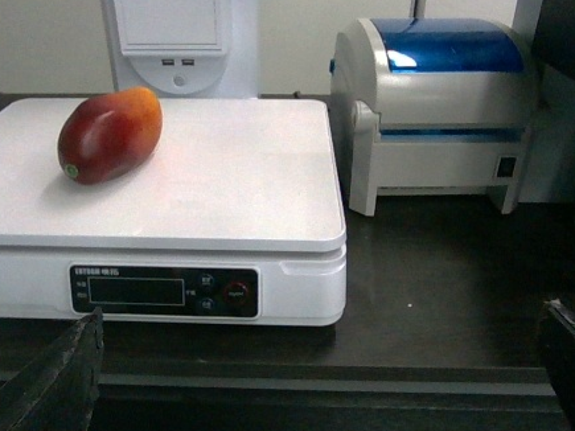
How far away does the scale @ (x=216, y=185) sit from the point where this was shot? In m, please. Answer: I'd say 0.424 m.
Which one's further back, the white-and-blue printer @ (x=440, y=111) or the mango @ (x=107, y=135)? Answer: The white-and-blue printer, I'd say.
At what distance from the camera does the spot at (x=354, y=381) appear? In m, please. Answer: 0.386 m, roughly.
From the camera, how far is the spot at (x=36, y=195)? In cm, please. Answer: Close to 40.7 cm.
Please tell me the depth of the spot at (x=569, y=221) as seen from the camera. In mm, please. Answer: Roughly 551 mm from the viewpoint.
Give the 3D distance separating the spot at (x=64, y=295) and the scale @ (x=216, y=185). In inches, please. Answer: Around 5.5 in.
